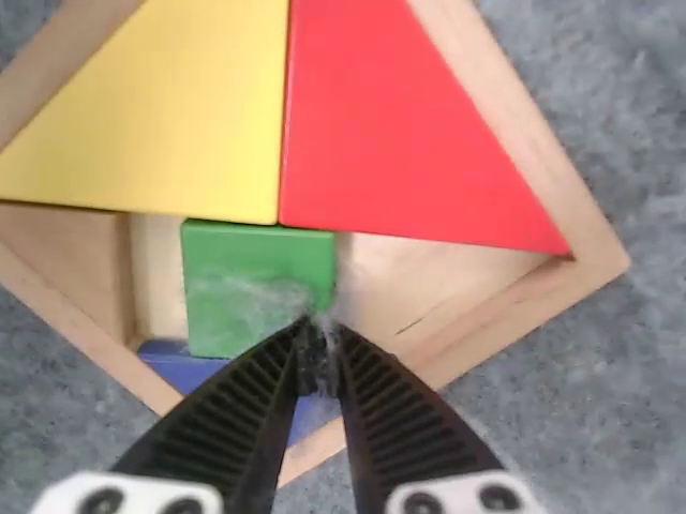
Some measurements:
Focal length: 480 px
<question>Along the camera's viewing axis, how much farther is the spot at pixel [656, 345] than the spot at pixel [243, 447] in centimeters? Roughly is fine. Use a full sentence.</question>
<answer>The distance from the camera to the spot at pixel [656, 345] minus the distance to the spot at pixel [243, 447] comes out to 5 cm.</answer>
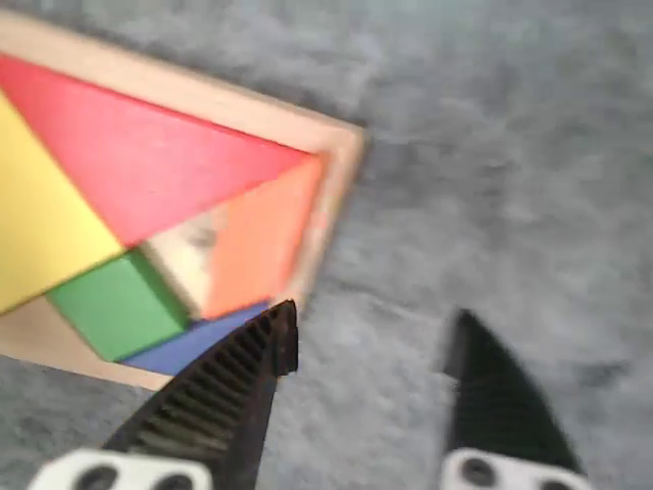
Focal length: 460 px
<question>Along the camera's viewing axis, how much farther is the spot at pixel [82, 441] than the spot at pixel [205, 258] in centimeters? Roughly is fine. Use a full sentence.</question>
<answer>The distance from the camera to the spot at pixel [82, 441] minus the distance to the spot at pixel [205, 258] comes out to 5 cm.</answer>
